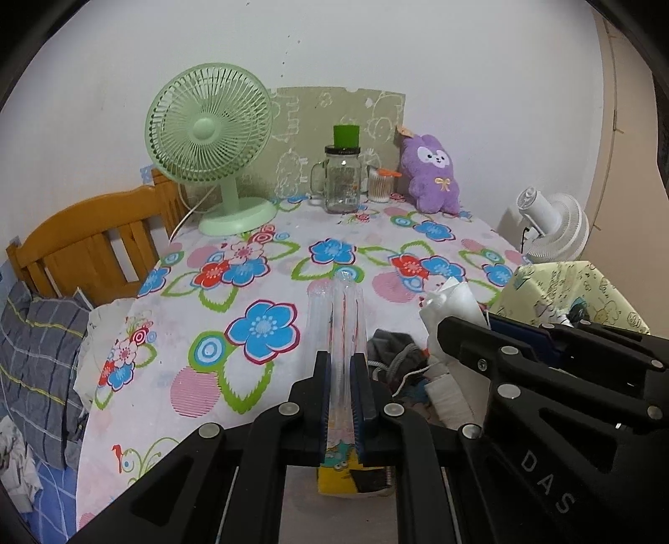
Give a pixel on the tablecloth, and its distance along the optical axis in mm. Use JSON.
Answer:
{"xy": [268, 268], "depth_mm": 366}

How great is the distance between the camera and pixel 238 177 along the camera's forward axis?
55.3 centimetres

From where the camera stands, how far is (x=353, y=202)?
508mm

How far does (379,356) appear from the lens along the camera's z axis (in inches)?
8.41

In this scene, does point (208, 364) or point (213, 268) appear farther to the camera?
point (213, 268)

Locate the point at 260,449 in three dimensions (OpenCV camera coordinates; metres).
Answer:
(-0.020, 0.041, 0.056)

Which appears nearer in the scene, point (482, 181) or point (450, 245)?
point (450, 245)

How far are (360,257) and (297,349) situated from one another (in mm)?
191

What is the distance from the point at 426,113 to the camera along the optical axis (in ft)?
1.72

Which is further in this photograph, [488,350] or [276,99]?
[276,99]

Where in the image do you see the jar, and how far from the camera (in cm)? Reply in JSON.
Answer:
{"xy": [342, 180], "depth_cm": 47.7}

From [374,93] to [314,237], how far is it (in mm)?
409

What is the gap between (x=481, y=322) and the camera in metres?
0.11

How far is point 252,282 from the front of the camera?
340 millimetres

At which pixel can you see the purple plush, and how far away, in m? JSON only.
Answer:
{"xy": [433, 174], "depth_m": 0.518}

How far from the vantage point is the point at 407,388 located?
206 mm

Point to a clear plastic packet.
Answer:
[344, 312]

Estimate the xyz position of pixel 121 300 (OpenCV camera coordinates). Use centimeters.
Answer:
(-47.0, 1.8, 41.4)

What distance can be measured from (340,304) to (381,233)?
314mm

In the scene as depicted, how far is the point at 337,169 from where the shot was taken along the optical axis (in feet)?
1.53

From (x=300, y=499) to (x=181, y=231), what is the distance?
53.9 centimetres
